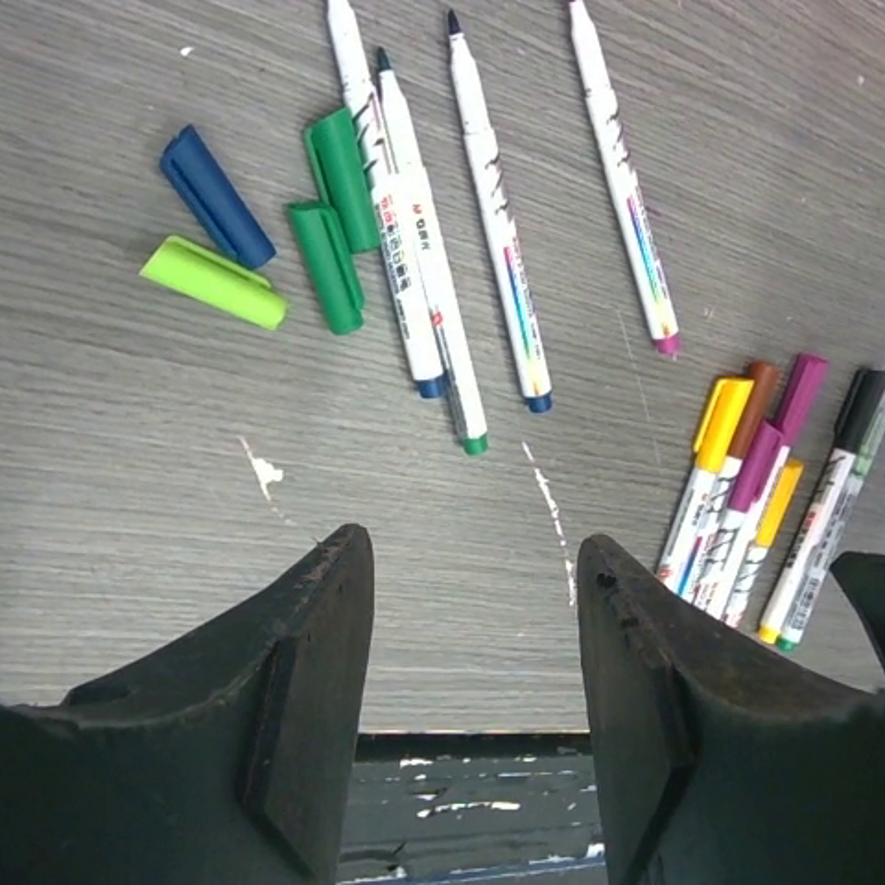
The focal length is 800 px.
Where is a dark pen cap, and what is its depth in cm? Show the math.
Pixel: (867, 386)
Edges: (842, 448), (875, 368)
Apparent span = sqrt((875 - 842)^2 + (448 - 368)^2) = 87 px
Real span: about 3.9 cm
Distance from the camera = focal length * real span / apparent span = 800 * 3.9 / 87 = 35.9 cm
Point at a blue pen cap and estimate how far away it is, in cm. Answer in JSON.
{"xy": [194, 174], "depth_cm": 21.9}
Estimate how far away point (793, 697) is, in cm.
6.8
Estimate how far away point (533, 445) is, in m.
0.307
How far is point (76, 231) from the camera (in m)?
0.221
